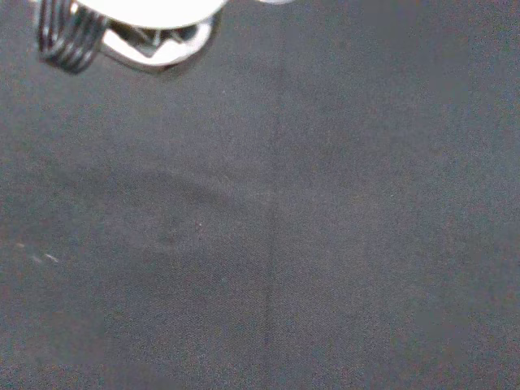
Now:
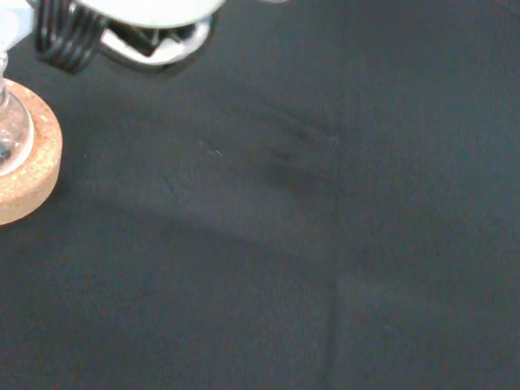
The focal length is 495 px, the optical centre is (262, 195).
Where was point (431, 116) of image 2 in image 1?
[430, 129]
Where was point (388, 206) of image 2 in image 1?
[361, 291]
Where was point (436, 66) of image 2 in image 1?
[433, 53]
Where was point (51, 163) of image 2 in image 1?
out of view
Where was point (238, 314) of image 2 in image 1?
out of view
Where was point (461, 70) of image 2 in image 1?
[473, 52]
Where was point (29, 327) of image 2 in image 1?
out of view
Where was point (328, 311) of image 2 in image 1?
out of view
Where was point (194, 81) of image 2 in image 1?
[23, 147]
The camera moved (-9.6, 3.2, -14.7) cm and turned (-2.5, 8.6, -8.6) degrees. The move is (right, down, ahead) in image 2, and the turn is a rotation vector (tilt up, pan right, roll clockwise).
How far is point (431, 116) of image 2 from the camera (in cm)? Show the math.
Same point in image 1: (430, 129)
Lens distortion: small
With the camera's turn undone = (430, 129) rotated by (2.5, -8.6, 8.6) degrees = (361, 130)
Disparity in x = 361 - 431 = -70 px
Pixels from centre = 361 - 262 = 99 px
Depth = (focal length * move right - pixels from centre * move ahead) / disparity = (495 * (-9.6) - 99 * (-14.7)) / (-70) = (-4752 - (-1455.3)) / (-70) = -3296.7 / (-70) = 47.1 cm
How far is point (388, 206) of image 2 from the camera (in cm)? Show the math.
Same point in image 1: (361, 291)
Lens distortion: small
With the camera's turn undone = (361, 291) rotated by (2.5, -8.6, 8.6) degrees = (272, 275)
Disparity in x = 272 - 388 = -116 px
Pixels from centre = 272 - 262 = 10 px
Depth = (focal length * move right - pixels from centre * move ahead) / disparity = (495 * (-9.6) - 10 * (-14.7)) / (-116) = (-4752 - (-147)) / (-116) = -4605 / (-116) = 39.7 cm
